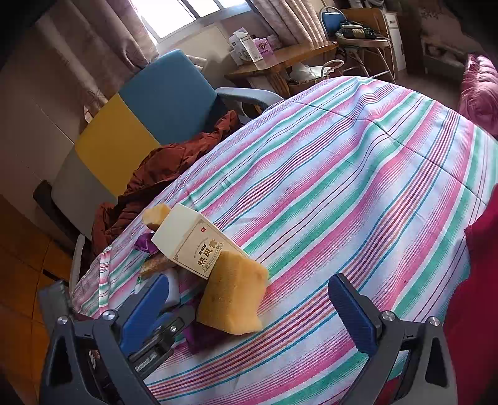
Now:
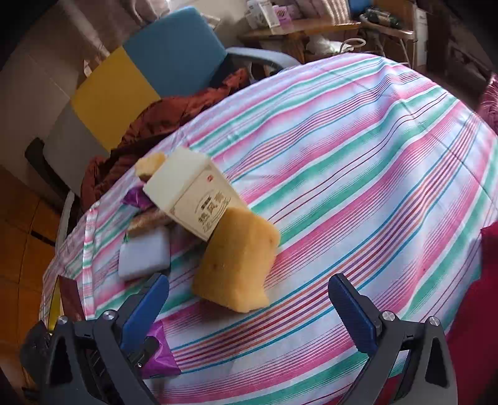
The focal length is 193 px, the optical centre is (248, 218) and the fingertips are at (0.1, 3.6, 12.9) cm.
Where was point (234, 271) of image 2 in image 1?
[227, 302]
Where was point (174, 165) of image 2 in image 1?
[173, 221]
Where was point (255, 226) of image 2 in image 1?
[241, 266]
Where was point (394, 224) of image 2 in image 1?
[370, 246]
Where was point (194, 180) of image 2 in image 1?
[191, 233]
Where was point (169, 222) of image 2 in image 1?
[175, 265]
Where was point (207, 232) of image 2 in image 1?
[206, 272]
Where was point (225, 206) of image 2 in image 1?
[219, 250]
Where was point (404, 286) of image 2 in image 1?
[381, 300]
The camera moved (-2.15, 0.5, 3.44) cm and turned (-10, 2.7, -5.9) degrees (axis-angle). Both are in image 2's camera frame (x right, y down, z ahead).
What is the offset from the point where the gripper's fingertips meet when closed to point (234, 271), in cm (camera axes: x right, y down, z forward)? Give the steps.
In image 1: (227, 302)
Lens distortion: too large to triangulate
Depth ≈ 13.4 cm
Right of the camera = (x − centre x) × depth / focal length = (234 − 248) × 13.4 / 193 = -1.0 cm
Down from the camera = (y − centre y) × depth / focal length = (271 − 218) × 13.4 / 193 = 3.7 cm
From the fingertips = (right, down, depth) − fingertips = (-1.0, 3.7, 13.4) − (0.1, 3.6, 12.9) = (-1.1, 0.1, 0.5) cm
Would the fingertips close on that exact spot? yes
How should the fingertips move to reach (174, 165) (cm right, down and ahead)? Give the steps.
In image 1: (173, 221)
Lens distortion: too large to triangulate
Depth ≈ 14.4 cm
Right of the camera ≈ -5.9 cm
Down from the camera ≈ -4.3 cm
From the fingertips = (right, down, depth) − fingertips = (-5.9, -4.3, 14.4) − (0.1, 3.6, 12.9) = (-6.0, -7.9, 1.5) cm
Would the fingertips close on that exact spot? no
